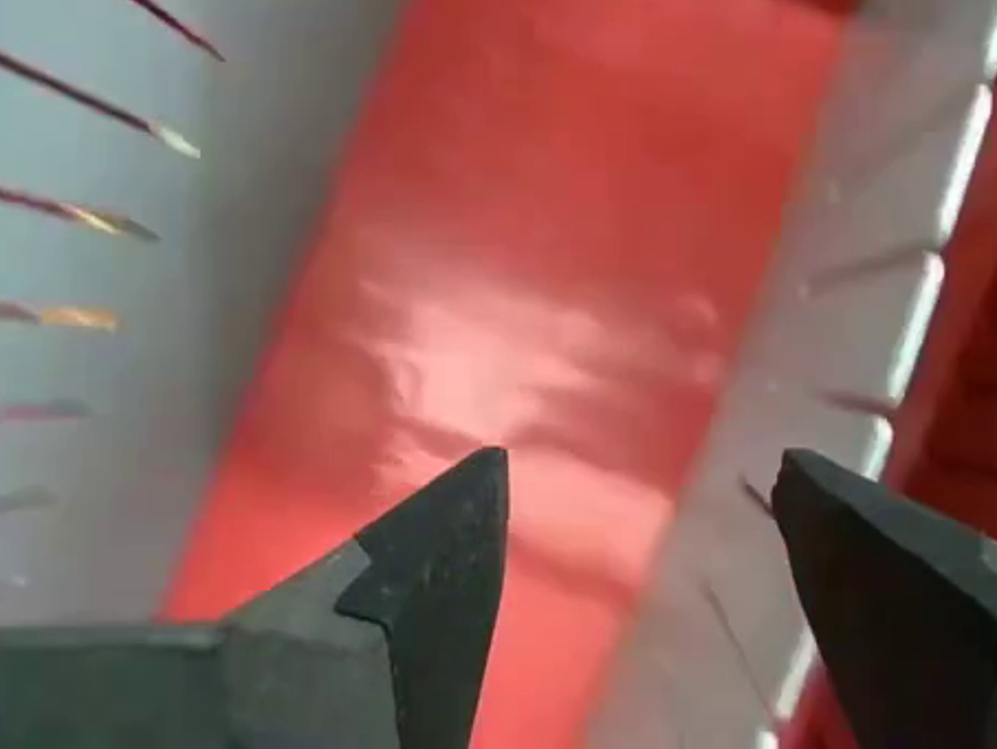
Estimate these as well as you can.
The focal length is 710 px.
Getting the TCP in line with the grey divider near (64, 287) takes 165mm left and 1mm up.
